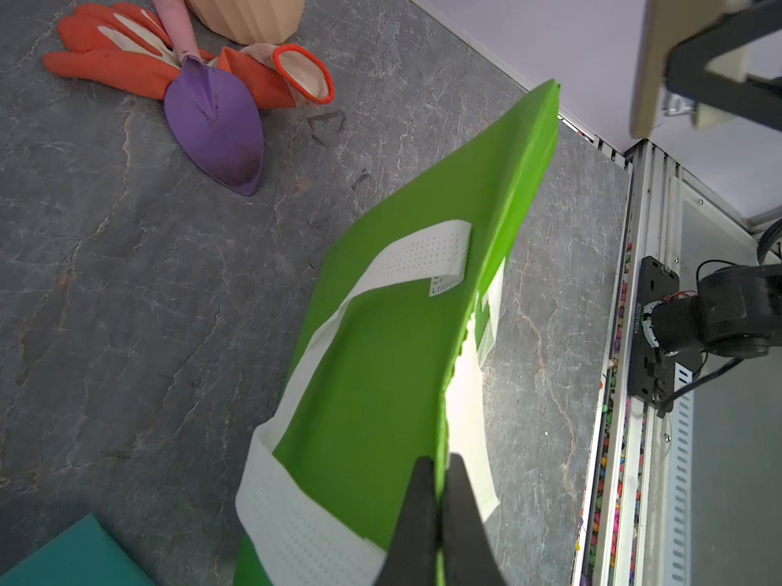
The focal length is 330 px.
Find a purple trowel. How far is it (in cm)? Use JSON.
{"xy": [217, 132], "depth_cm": 28.1}
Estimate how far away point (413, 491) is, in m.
0.08
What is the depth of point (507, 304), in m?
0.38
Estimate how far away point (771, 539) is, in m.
0.45
